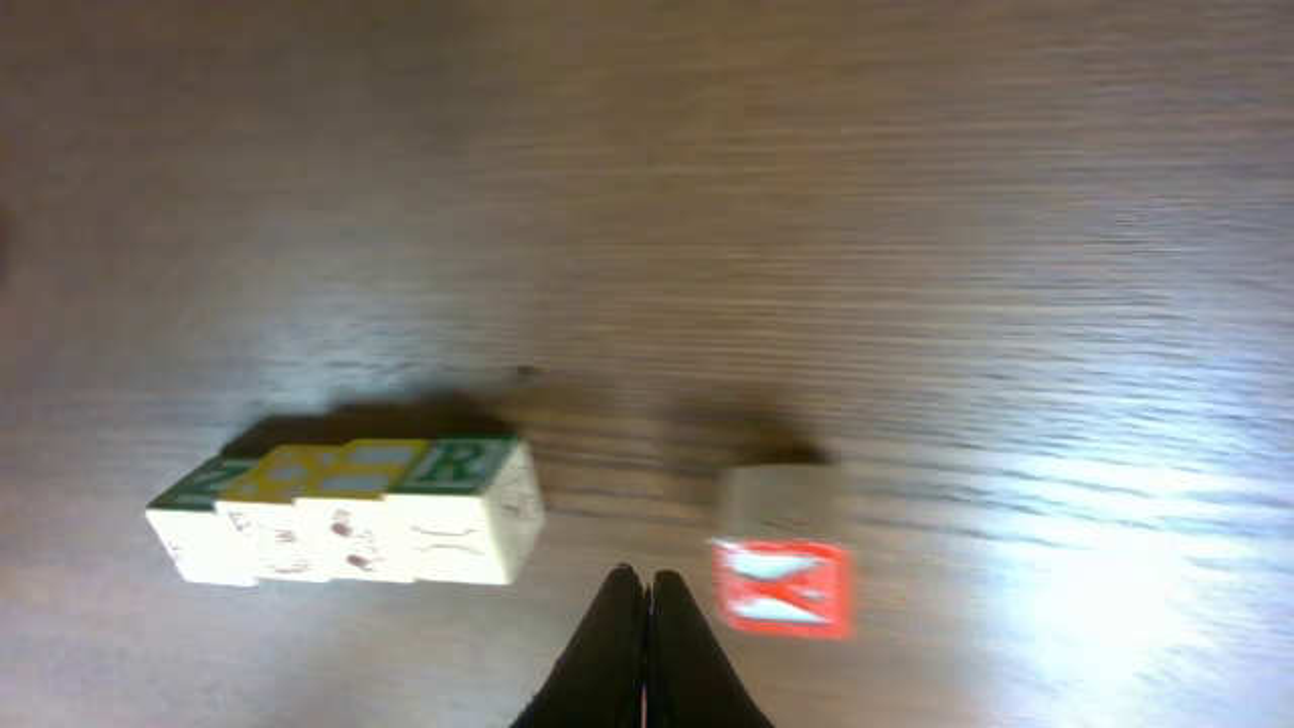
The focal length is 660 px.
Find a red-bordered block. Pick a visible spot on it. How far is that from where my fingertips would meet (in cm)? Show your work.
Where the fingertips would meet: at (640, 603), depth: about 9.5 cm
Red-bordered block: at (779, 577), depth: about 15.6 cm
Ahead = object depth - fingertip depth = 15.6 - 9.5 = 6.1 cm
Right of the fingertips: about 3.3 cm
Down from the fingertips: about 1.6 cm
Straight-line distance = sqrt(ahead^2 + right^2 + down^2) = sqrt(6.1^2 + 3.3^2 + 1.6^2) = 7.1 cm
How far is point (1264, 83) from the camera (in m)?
0.116
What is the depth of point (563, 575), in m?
0.215
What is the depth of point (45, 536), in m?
0.276
